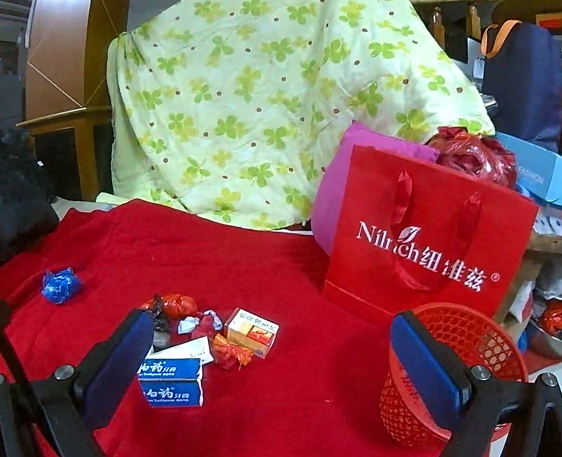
Estimate, in the real 3D scene, the distance from point <56, 82> to point <369, 276>.
Answer: Roughly 52.4 inches.
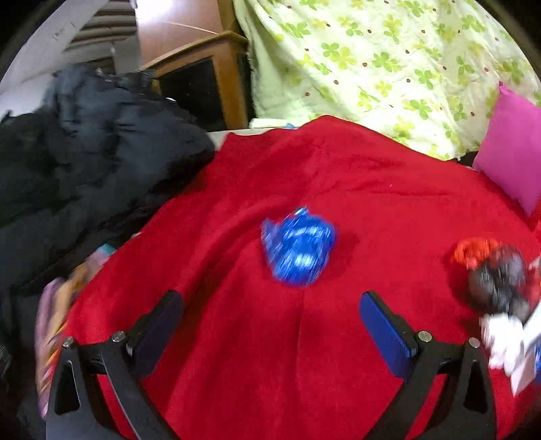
Estimate, in the real 3D scene, the distance from point <354, 220> to point <128, 246>.
Answer: Roughly 13.3 inches.
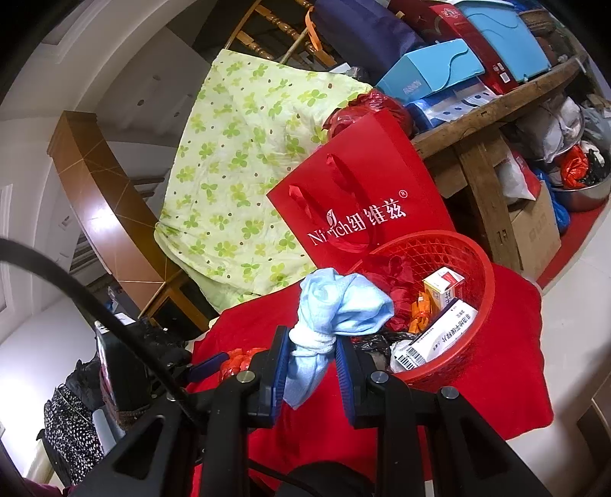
Estimate, in the real 3D scene, the distance from point <476, 149> to point <312, 296>.
Answer: Roughly 22.1 inches.
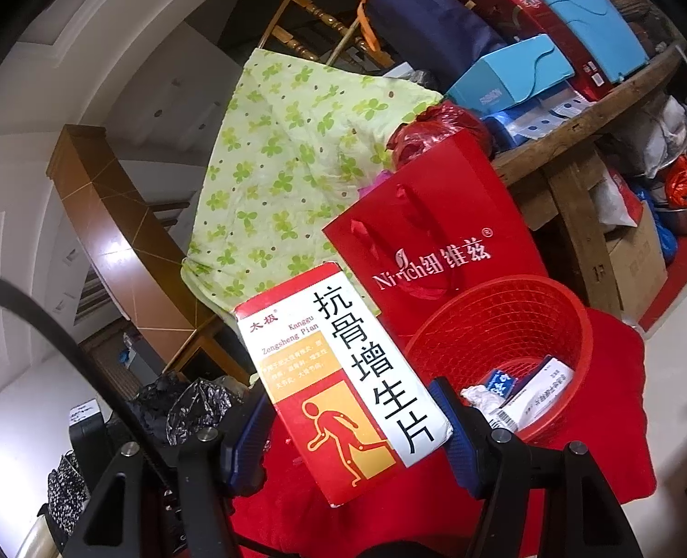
Estimate, in the real 3D scene, the distance from point <269, 130> to point <375, 100>.
Answer: Roughly 28.0 inches.
